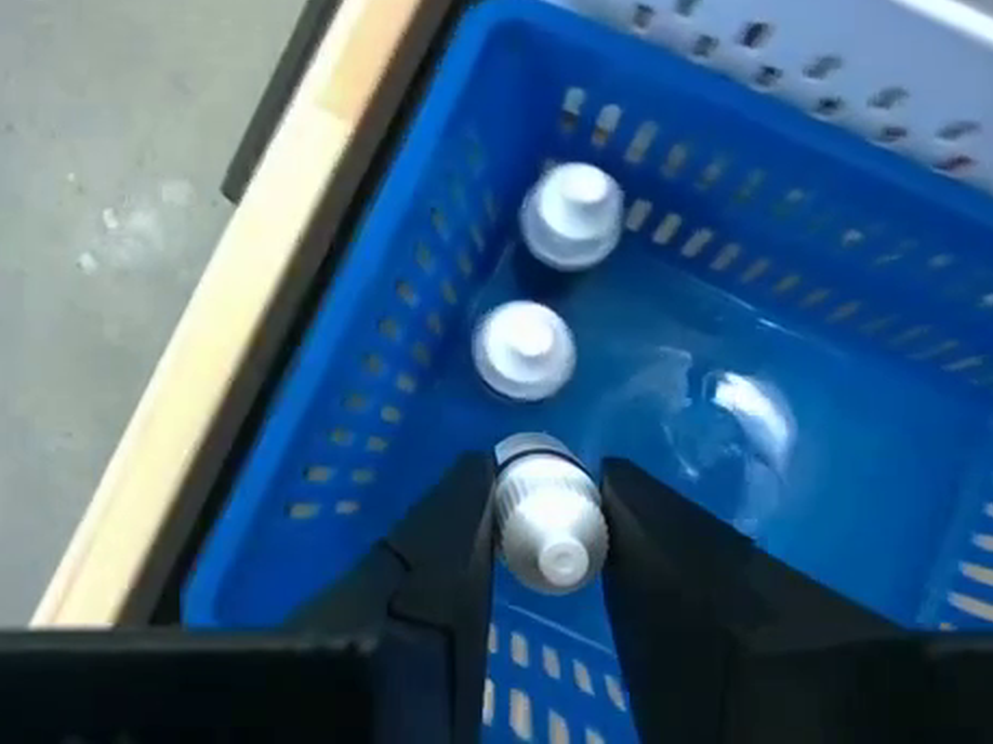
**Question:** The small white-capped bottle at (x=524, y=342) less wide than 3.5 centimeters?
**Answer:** yes

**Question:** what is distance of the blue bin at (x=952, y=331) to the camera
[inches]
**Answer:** 5.5 inches

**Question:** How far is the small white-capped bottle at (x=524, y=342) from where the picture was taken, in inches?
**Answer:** 4.7 inches

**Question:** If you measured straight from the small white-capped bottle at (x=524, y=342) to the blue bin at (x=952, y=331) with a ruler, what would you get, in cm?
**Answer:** 9.0 centimeters

